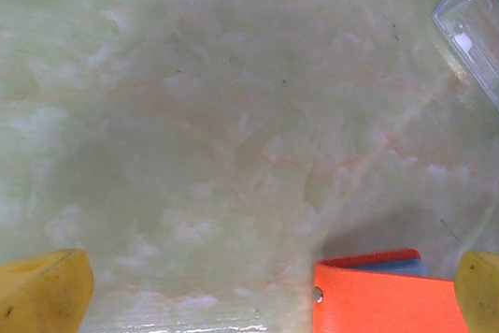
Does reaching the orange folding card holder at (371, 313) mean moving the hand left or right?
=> right
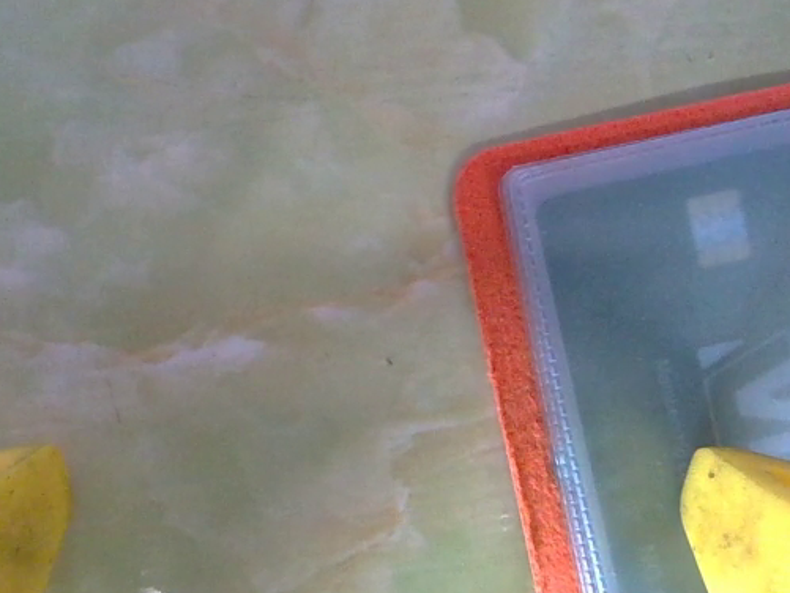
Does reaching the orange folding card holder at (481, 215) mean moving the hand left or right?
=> right
